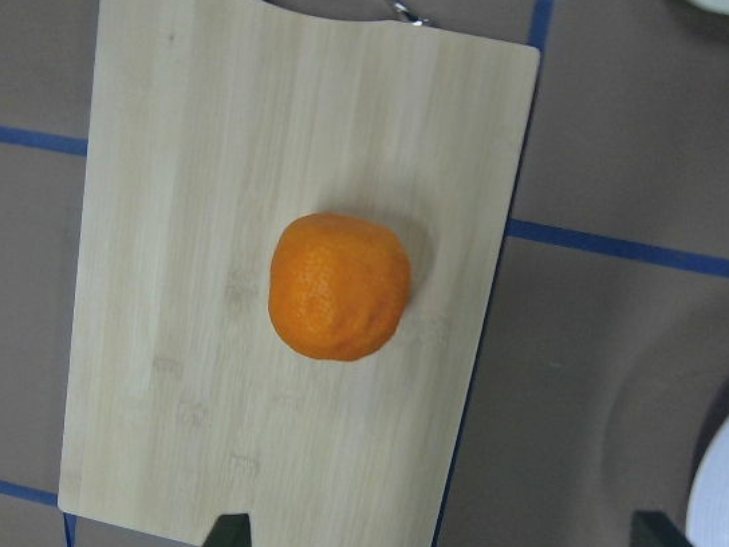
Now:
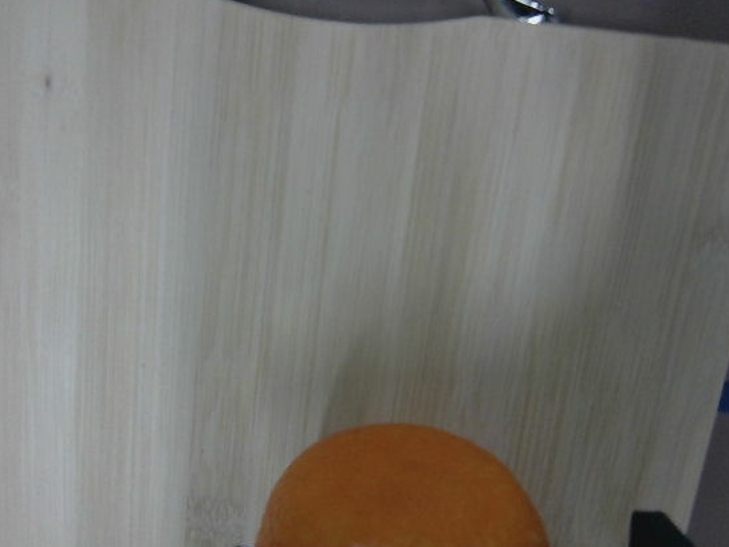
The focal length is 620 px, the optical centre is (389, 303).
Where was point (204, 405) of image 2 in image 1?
[242, 216]
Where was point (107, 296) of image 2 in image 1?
[194, 153]
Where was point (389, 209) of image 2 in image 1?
[345, 113]
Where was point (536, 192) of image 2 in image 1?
[417, 108]
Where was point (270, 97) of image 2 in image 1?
[288, 52]
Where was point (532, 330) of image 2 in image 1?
[413, 179]
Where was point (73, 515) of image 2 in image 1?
[161, 280]
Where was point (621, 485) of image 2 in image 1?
[455, 263]
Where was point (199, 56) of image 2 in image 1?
[253, 29]
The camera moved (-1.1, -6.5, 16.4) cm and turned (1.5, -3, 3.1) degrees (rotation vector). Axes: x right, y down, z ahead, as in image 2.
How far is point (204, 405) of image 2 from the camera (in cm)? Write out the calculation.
Same point in image 1: (242, 216)
Lens distortion: small
Without the rotation = (242, 216) rotated by (-1.5, 3, -3.1) degrees = (272, 240)
Parallax in y = 240 - 405 = -165 px
Pixels from centre = 240 - 303 = -63 px
Depth = (focal length * move down - pixels from centre * move ahead) / parallax = (620 * (-6.5) - (-63) * 16.4) / (-165) = (-4030 - (-1033.2)) / (-165) = -2996.8 / (-165) = 18.2 cm
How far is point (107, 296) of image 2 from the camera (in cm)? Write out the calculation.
Same point in image 1: (194, 153)
Lens distortion: small
Without the rotation = (194, 153) rotated by (-1.5, 3, -3.1) degrees = (223, 182)
Parallax in x = 223 - 107 = 116 px
Pixels from centre = 223 - 389 = -166 px
Depth = (focal length * move right - pixels from centre * move ahead) / parallax = (620 * (-1.1) - (-166) * 16.4) / 116 = (-682 - (-2722.4)) / 116 = 2040.4 / 116 = 17.6 cm
